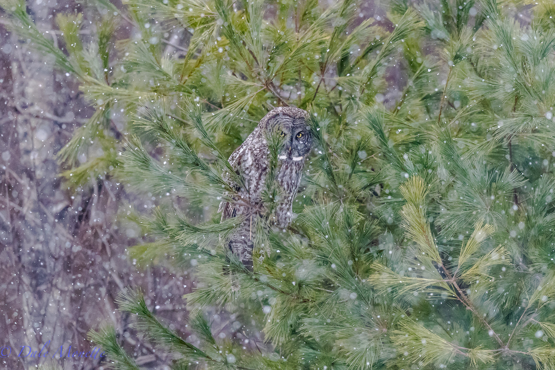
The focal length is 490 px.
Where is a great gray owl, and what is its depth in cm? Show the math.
Location: (259, 170)
Endpoints: (236, 255), (293, 107)
Size in pixels = √((293 - 236)² + (255 - 107)²) = 159 px
Actual size ≈ 54.0 cm
Depth = focal length × actual size / size in pixels = 490 × 54.0 / 159 = 166.4 cm
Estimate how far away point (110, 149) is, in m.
2.096
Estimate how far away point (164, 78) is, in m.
1.752
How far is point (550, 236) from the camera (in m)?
1.425
